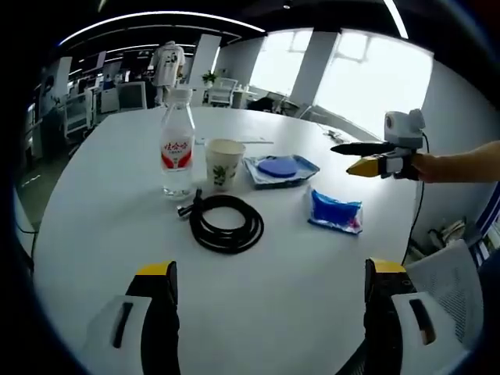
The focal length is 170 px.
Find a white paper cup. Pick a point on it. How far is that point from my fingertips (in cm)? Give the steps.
Where the fingertips would meet: pixel (262, 256), depth ≈ 12.4 cm
White paper cup: pixel (226, 160), depth ≈ 26.2 cm
Ahead = object depth - fingertip depth = 26.2 - 12.4 = 13.8 cm
Right of the fingertips ≈ -6.1 cm
Down from the fingertips ≈ -10.3 cm
Distance = sqrt(ahead^2 + right^2 + down^2) = sqrt(13.8^2 + (-6.1)^2 + (-10.3)^2) = 18.3 cm
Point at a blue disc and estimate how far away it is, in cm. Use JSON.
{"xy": [282, 167], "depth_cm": 41.8}
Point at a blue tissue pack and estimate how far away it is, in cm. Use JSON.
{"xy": [332, 214], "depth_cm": 32.0}
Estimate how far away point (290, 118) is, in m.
1.250
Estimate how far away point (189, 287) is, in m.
0.153
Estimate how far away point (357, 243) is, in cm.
28.7
